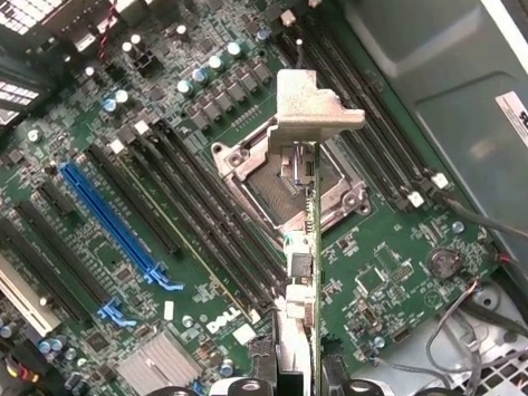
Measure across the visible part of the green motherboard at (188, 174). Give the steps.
Physical size ≈ 27.9 cm
Edges: (92, 68), (362, 366)
Apparent size = sqrt((362 - 92)^2 + (366 - 68)^2) = 402 px
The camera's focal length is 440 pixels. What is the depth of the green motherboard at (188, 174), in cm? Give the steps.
Depth = focal length * physical size / apparent size = 440 * 27.9 / 402 = 30.5 cm
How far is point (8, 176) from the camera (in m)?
0.297
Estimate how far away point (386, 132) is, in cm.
29.8
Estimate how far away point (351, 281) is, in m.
0.316
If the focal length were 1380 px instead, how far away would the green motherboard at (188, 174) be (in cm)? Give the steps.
Depth = focal length * physical size / apparent size = 1380 * 27.9 / 402 = 95.8 cm
